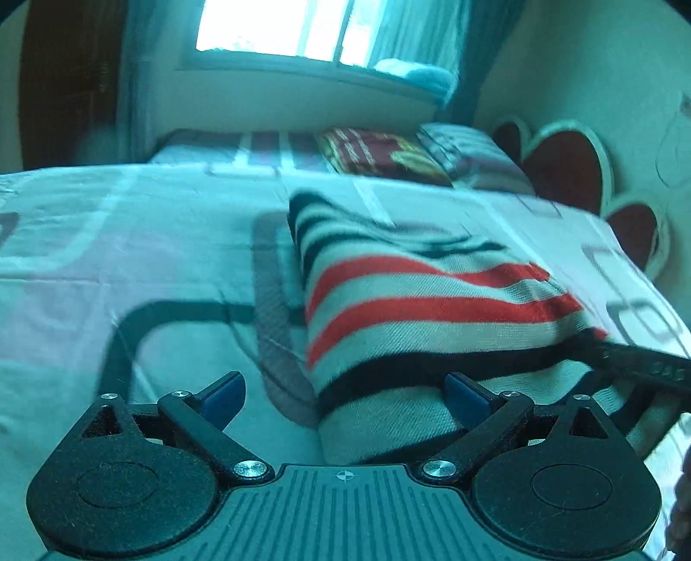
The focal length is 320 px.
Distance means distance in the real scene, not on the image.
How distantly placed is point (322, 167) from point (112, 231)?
1.172 metres

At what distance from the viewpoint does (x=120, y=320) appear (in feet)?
0.609

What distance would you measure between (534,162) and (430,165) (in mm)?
750

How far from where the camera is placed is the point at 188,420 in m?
0.078

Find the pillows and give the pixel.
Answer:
(458,151)

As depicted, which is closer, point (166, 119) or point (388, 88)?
point (166, 119)

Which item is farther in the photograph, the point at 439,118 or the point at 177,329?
the point at 439,118

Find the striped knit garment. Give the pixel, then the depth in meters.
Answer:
(432, 302), 0.172 meters

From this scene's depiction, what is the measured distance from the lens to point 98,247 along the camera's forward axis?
9.09 inches

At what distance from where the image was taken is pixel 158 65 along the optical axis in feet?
3.724

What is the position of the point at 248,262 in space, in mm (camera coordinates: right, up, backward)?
(-81, 31, -266)

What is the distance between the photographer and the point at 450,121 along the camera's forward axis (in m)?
1.678

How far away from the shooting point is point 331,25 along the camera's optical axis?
1.389 m

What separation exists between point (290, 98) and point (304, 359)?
172.6cm

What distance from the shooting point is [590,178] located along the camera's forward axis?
113.9 centimetres

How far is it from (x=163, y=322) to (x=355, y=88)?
1801mm

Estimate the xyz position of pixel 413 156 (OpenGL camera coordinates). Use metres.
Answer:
(0.304, 0.625, -1.297)

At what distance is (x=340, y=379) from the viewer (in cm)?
15.2

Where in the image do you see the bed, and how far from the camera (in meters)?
(130, 259), 0.232 meters

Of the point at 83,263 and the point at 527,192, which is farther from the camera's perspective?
the point at 527,192
